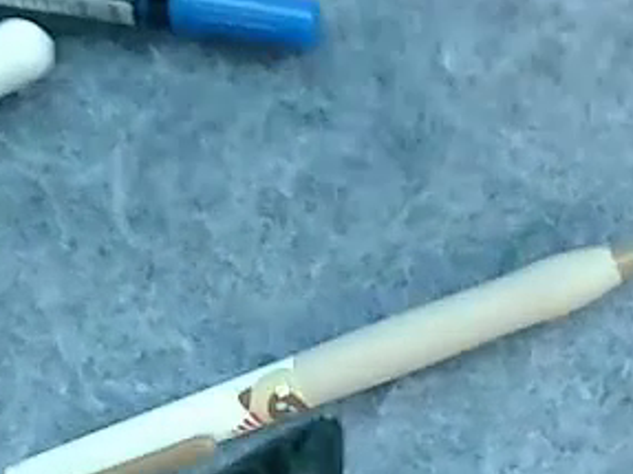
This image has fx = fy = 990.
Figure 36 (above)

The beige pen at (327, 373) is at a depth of 185 mm.
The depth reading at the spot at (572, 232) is 181 mm.
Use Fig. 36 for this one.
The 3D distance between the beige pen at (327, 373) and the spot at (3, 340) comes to 66 mm.
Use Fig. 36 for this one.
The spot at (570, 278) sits 174 mm from the camera.
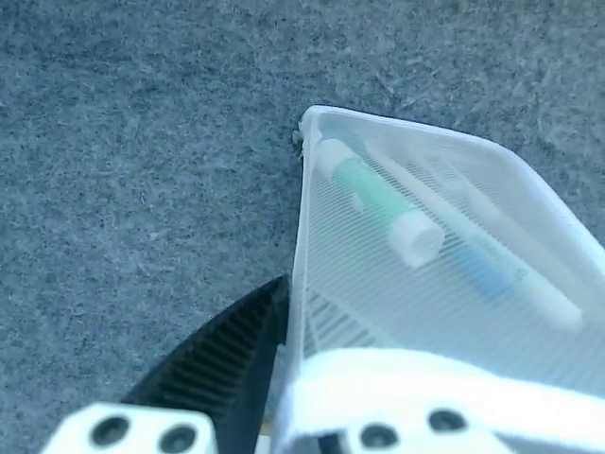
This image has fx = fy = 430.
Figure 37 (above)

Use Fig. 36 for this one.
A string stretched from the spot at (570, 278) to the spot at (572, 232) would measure 11 mm.
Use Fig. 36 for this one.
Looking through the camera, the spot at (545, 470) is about 190 mm away.
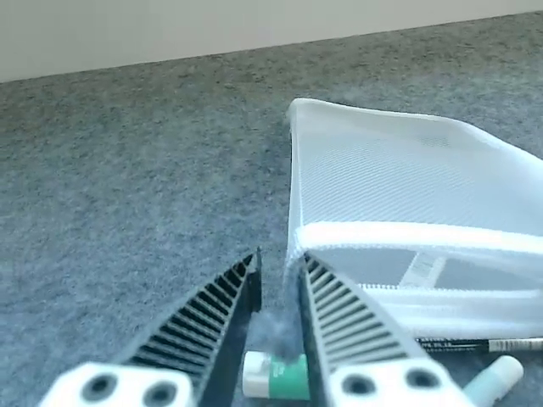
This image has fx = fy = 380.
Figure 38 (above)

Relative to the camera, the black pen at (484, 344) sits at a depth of 187 mm.
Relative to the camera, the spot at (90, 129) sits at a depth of 337 mm.
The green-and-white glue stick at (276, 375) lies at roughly 171 mm from the camera.
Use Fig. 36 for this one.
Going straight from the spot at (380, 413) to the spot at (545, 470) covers 34 mm.
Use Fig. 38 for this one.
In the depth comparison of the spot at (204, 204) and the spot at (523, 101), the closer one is the spot at (204, 204).
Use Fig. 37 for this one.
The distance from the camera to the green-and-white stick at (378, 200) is 205 mm.
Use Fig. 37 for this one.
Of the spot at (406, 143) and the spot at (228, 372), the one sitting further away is the spot at (406, 143).
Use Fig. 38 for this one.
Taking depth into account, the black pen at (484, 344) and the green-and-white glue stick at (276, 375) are 102 mm apart.
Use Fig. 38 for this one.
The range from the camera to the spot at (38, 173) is 298 mm.
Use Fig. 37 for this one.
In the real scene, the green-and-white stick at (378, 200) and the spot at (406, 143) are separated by 53 mm, point to point.
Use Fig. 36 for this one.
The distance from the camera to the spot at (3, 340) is 202 mm.
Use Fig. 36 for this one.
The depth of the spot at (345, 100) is 185 mm.
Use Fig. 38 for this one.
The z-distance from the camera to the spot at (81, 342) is 200 mm.
